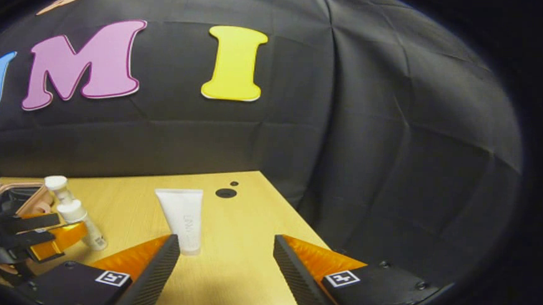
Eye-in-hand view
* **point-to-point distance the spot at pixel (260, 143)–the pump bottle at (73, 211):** 516 millimeters
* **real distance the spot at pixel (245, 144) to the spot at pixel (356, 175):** 414 millimeters
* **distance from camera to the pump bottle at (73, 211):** 123 millimeters
